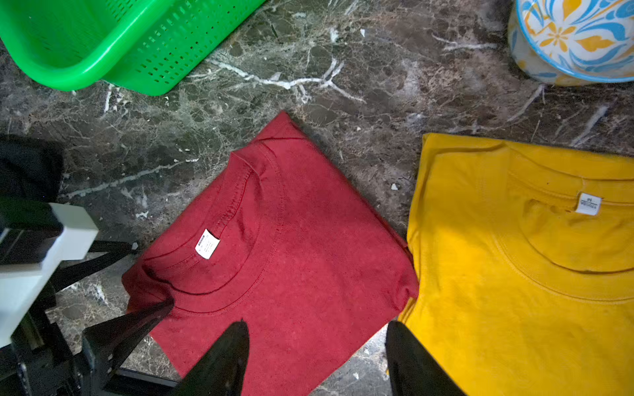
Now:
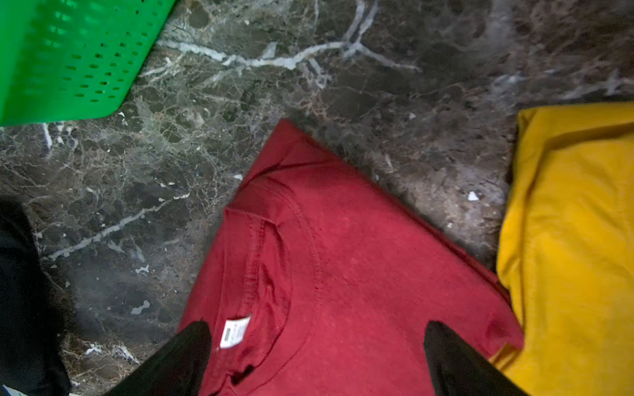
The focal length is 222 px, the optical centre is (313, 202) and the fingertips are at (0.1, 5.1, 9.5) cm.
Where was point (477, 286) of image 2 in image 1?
[390, 246]
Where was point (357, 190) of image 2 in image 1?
[319, 162]
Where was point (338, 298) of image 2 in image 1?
[292, 240]
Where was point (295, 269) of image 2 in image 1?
[265, 213]
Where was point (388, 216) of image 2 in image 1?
[334, 187]
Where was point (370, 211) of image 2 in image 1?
[326, 179]
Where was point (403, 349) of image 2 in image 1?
[333, 290]
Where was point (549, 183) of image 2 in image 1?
[435, 176]
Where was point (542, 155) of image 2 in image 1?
[431, 159]
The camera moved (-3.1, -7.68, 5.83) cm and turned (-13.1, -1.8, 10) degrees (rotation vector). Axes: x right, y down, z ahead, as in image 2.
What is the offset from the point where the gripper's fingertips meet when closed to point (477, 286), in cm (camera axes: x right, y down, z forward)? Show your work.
Match in image 1: (390, 246)
Lens distortion: small
With the camera's turn undone = (390, 246) rotated by (13.1, 1.8, -10) degrees = (399, 181)
Disparity in y = 181 − 286 = -105 px
Pixels from centre = 181 − 202 = -21 px
Depth = (focal length × move down − pixels from centre × move ahead) ÷ disparity = (222 × (-7.68) − (-21) × 5.83) ÷ (-105) = (-1704.96 − (-122.43)) ÷ (-105) = -1582.53 ÷ (-105) = 15.1 cm
Right of the camera ≈ 11.2 cm
Down from the camera ≈ 5.3 cm
Offset = (right, down, depth) − fingertips = (11.2, 5.3, 15.1) − (0.1, 5.1, 9.5) = (11.1, 0.2, 5.6) cm
If I closed now, would that point be between the fingertips? no
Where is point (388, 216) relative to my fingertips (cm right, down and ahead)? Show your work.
Match in image 1: (334, 187)
Lens distortion: small
With the camera's turn undone = (334, 187) rotated by (13.1, 1.8, -10) degrees = (335, 130)
Disparity in y = 130 − 216 = -86 px
Pixels from centre = 130 − 202 = -72 px
Depth = (focal length × move down − pixels from centre × move ahead) ÷ disparity = (222 × (-7.68) − (-72) × 5.83) ÷ (-86) = (-1704.96 − (-419.76)) ÷ (-86) = -1285.2 ÷ (-86) = 14.9 cm
Right of the camera = (x − centre x) × depth ÷ focal length = (388 − 313) × 14.9 ÷ 222 = 5.0 cm
Down from the camera = (y − centre y) × depth ÷ focal length = (216 − 202) × 14.9 ÷ 222 = 0.9 cm
Offset = (right, down, depth) − fingertips = (5.0, 0.9, 14.9) − (0.1, 5.1, 9.5) = (4.9, -4.2, 5.4) cm
If I closed now, would that point be between the fingertips? no
